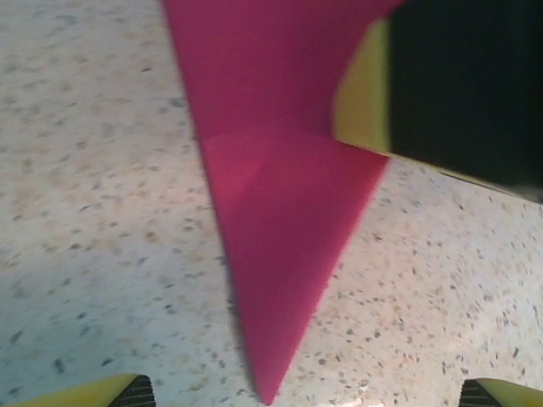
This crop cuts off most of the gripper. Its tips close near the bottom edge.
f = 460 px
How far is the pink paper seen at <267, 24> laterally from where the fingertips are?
Left: 1.6 cm

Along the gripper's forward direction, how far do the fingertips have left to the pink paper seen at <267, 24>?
12.3 cm

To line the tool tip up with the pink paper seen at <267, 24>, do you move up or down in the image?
Up

